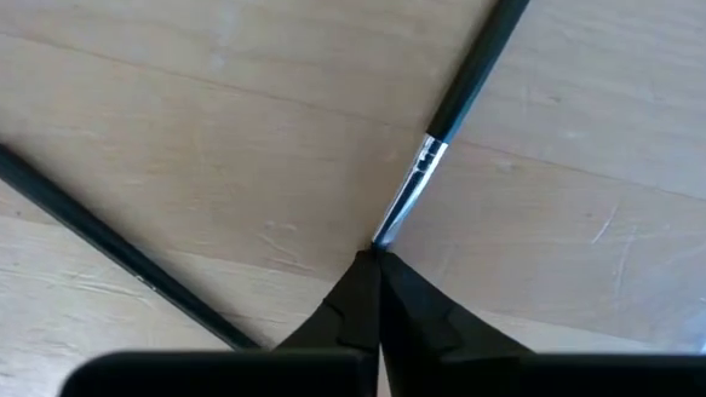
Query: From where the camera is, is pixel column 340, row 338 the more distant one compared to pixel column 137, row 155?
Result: no
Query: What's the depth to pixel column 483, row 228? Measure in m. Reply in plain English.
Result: Along the camera's viewing axis, pixel column 483, row 228 is 0.102 m out.
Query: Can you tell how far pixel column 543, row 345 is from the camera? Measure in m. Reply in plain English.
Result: From the viewpoint of this photo, pixel column 543, row 345 is 0.119 m away.
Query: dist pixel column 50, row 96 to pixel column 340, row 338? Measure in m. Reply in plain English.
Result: The distance from pixel column 50, row 96 to pixel column 340, row 338 is 0.082 m.
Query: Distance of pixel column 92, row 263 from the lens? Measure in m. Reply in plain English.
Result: From where the picture was taken, pixel column 92, row 263 is about 0.101 m away.
